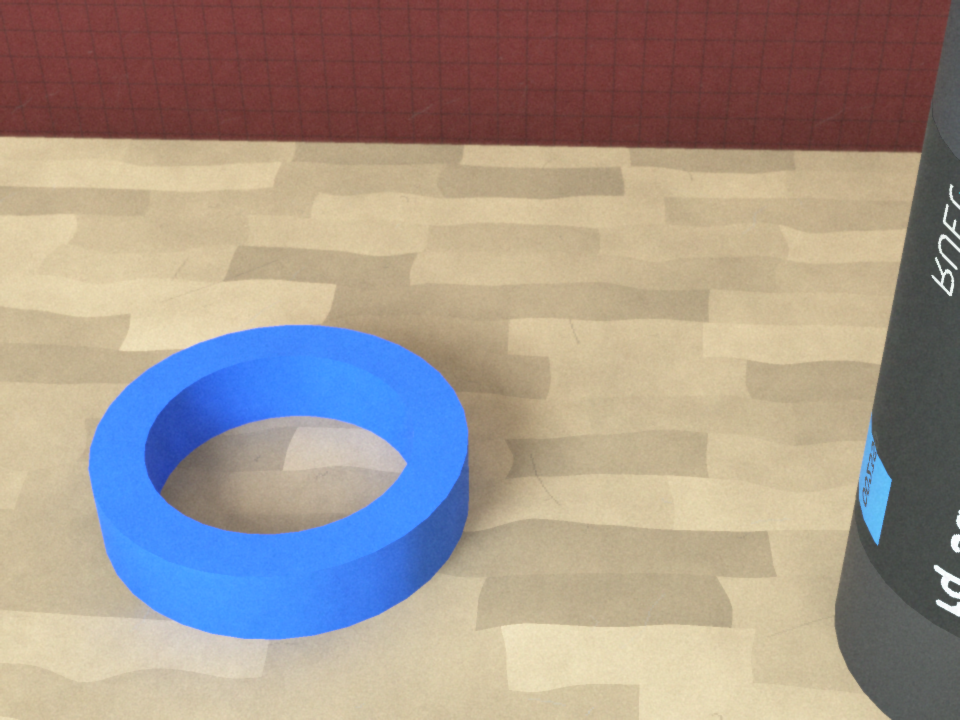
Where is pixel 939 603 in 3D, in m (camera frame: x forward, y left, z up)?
(0.363, -0.106, -0.056)

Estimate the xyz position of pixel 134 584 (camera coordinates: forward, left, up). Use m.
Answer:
(0.428, 0.094, -0.061)

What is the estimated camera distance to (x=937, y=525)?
35.3 centimetres

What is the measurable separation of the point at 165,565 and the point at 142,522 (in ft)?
0.052

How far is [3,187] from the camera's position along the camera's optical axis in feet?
1.952

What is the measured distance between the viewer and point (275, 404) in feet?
1.593

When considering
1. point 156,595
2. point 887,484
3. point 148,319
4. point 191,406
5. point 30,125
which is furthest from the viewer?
point 30,125

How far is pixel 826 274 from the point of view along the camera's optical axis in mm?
546

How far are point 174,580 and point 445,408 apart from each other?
0.093 m

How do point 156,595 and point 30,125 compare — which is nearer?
point 156,595

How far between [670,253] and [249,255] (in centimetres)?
14.9

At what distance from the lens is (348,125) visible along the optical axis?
3.013 feet

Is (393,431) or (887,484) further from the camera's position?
(393,431)

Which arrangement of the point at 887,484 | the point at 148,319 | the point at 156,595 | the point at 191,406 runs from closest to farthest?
the point at 887,484
the point at 156,595
the point at 191,406
the point at 148,319

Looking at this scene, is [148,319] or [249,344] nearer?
[249,344]

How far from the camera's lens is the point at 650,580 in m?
0.434

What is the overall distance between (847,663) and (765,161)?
25.0 centimetres

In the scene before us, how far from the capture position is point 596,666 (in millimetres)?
410

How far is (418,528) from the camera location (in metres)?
0.418

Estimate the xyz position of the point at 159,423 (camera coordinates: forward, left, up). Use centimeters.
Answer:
(45.6, 9.3, -1.8)

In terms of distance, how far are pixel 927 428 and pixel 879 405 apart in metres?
0.025

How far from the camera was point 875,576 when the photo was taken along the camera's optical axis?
38.2cm

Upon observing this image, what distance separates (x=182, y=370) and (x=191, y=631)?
0.281ft
